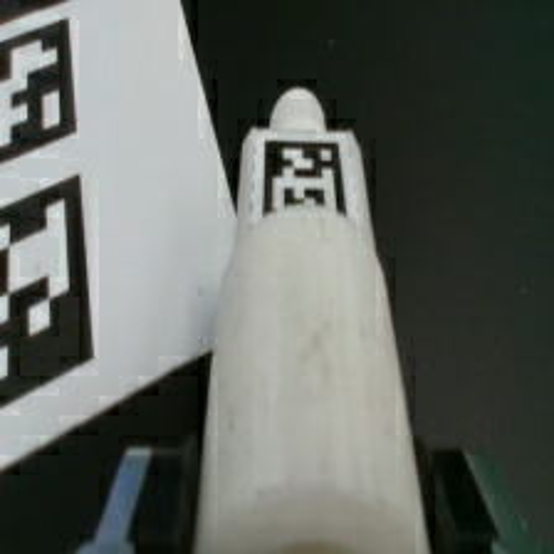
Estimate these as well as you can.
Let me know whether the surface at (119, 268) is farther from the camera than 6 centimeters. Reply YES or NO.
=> YES.
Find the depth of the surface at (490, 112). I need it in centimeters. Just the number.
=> 16.3
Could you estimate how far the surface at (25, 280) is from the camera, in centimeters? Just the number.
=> 12.8
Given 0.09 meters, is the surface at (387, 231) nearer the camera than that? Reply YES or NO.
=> NO.
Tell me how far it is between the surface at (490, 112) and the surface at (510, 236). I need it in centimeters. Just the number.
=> 3.9
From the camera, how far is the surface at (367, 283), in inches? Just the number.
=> 3.0
